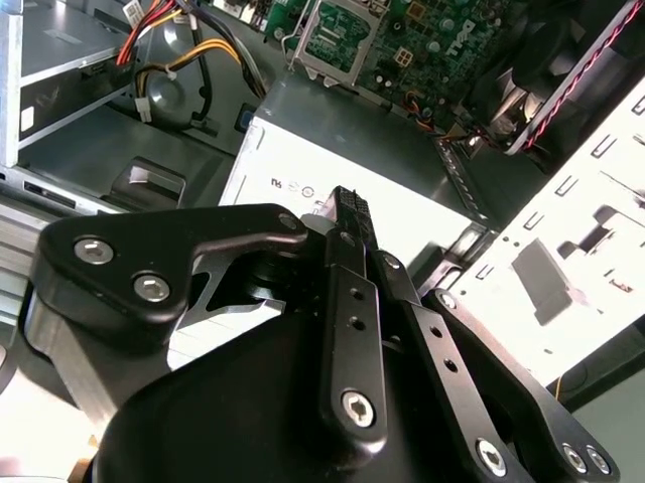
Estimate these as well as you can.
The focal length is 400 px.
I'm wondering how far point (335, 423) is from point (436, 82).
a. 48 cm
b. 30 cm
b

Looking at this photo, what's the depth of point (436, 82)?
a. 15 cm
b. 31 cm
b

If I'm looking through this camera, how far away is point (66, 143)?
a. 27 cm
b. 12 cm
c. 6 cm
a

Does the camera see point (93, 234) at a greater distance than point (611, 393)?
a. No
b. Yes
a

